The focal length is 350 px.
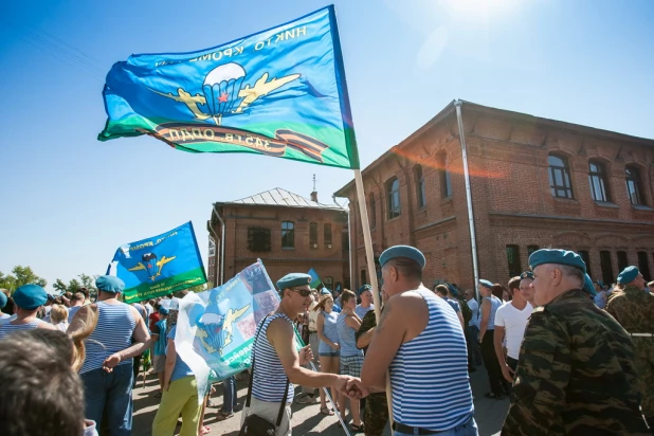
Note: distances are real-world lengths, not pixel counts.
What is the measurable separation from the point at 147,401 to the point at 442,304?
296 inches

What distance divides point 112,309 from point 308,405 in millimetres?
4331

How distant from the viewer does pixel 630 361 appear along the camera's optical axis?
191cm

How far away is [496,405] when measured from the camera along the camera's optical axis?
5988mm

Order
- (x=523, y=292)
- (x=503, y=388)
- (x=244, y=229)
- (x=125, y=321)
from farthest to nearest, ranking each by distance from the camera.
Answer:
(x=244, y=229) > (x=503, y=388) > (x=523, y=292) > (x=125, y=321)

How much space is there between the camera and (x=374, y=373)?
80.8 inches

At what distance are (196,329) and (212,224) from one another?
26.9 metres

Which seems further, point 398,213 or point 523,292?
point 398,213

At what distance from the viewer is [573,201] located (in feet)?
47.4

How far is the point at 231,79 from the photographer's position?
3406 mm

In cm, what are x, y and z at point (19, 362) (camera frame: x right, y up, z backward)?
(-68, -32, -77)

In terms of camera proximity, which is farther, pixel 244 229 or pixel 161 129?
pixel 244 229

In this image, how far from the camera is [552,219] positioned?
45.0 ft

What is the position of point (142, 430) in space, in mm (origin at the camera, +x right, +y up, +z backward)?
(-2979, -3423, -5668)

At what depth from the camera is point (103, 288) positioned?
389cm

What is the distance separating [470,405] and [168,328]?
443 cm

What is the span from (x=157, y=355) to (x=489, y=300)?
245 inches

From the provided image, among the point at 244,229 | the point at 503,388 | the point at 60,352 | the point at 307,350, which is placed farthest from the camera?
the point at 244,229

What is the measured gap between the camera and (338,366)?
20.6 feet

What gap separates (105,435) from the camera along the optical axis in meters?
3.69

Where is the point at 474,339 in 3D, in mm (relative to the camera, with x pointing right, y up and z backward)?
(3765, -3091, -8961)

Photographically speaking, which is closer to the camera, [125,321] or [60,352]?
[60,352]

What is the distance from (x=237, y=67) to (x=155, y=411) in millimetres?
6494
